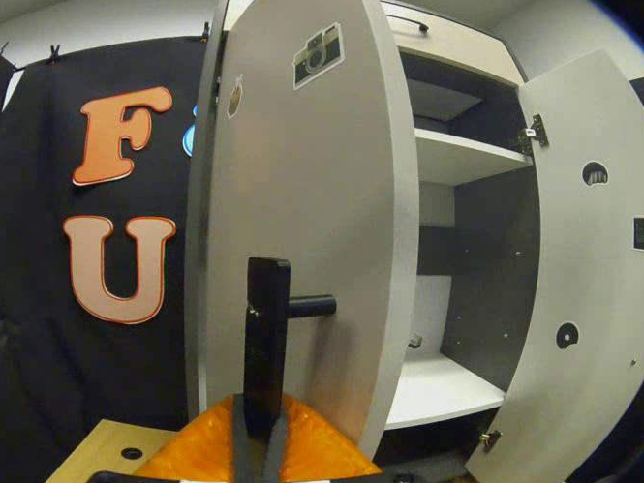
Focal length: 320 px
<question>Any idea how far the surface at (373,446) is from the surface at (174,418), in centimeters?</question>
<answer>around 91.6 cm</answer>
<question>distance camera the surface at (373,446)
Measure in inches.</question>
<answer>around 4.3 in</answer>
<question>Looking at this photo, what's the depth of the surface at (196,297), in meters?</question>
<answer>around 0.304 m</answer>
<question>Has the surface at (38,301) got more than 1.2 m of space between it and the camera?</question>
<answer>no</answer>
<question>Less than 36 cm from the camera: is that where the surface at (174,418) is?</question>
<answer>no</answer>
